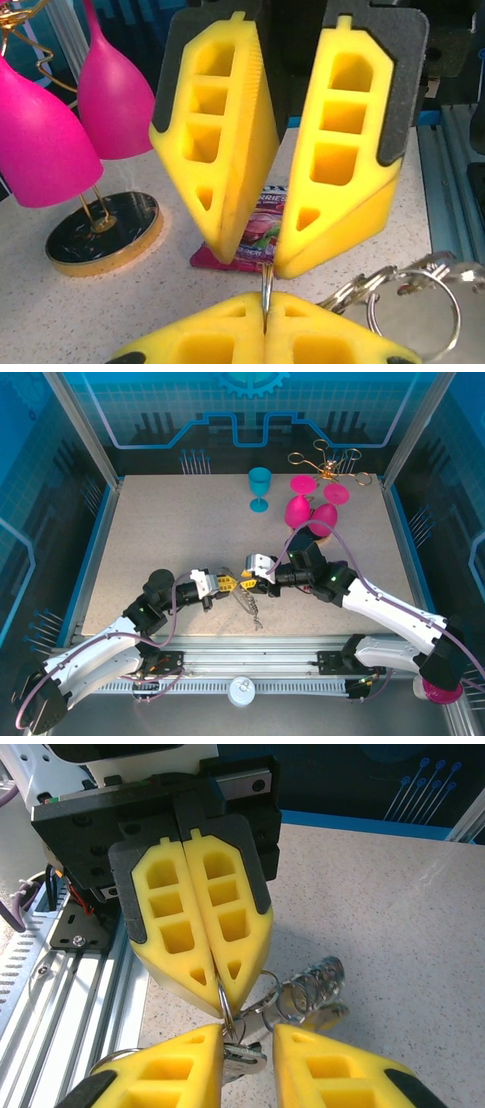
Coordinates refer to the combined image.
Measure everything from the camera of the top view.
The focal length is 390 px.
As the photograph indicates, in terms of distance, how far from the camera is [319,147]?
0.093m

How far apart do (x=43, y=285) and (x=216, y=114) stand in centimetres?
47.0

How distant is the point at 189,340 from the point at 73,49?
0.883 metres

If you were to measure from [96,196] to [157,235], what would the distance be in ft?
0.374

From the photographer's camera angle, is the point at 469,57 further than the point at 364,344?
Yes

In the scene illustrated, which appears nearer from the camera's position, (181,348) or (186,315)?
(181,348)

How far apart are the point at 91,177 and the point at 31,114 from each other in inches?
3.02

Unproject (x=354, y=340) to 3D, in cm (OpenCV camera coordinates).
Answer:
(2.0, 2.8, 6.9)

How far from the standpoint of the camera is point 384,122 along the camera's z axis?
0.292 ft

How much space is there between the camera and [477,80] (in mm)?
627

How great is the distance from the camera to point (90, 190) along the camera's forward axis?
2.062ft

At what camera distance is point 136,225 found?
0.514 m

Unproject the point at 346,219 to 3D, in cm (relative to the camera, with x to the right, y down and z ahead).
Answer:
(2.5, 0.9, 9.0)

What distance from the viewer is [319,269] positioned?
407 millimetres

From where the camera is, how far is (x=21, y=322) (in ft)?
1.429

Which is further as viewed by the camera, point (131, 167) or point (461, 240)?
point (131, 167)

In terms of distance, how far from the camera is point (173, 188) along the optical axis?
61.7 centimetres

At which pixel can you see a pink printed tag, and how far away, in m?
(258, 229), 0.438 m
